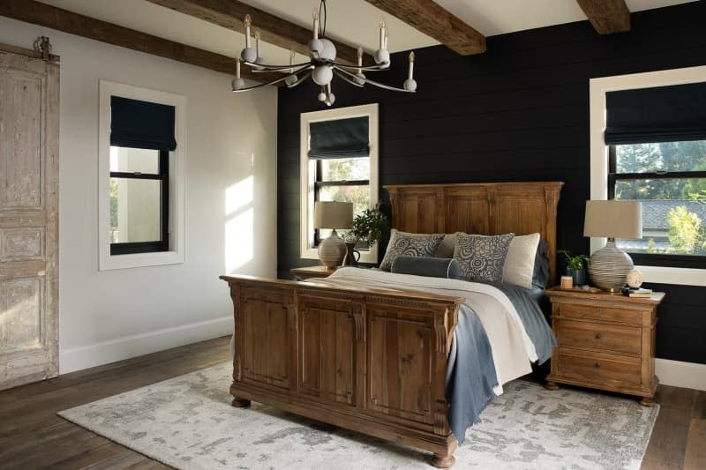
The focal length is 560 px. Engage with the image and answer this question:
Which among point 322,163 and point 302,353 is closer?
point 302,353

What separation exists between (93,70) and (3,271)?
183 centimetres

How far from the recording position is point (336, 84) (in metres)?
6.22

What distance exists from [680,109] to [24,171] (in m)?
5.06

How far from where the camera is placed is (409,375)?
3.10 metres

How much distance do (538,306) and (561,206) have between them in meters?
1.02

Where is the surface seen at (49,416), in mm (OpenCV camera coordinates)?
(-1973, 1183, 3670)

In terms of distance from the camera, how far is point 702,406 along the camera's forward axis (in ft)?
12.8

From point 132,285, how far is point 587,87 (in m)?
4.34

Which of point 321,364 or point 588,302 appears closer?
point 321,364

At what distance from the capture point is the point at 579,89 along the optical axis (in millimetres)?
4688

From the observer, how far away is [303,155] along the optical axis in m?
6.45

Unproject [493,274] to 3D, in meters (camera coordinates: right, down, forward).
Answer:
(1.10, 0.31, 4.39)

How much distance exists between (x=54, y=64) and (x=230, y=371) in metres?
2.87

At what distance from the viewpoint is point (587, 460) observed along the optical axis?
9.89 ft

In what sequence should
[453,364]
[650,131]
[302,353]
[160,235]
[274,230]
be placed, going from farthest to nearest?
[274,230]
[160,235]
[650,131]
[302,353]
[453,364]

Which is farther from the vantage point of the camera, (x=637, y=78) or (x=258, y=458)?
(x=637, y=78)

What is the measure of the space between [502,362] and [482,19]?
9.39 feet

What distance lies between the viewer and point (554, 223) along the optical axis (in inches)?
186

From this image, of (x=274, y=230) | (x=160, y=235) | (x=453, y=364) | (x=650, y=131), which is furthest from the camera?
(x=274, y=230)

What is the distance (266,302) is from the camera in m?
3.70

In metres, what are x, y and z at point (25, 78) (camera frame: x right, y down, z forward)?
(-2.53, -1.21, 4.36)

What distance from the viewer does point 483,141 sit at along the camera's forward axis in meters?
5.19
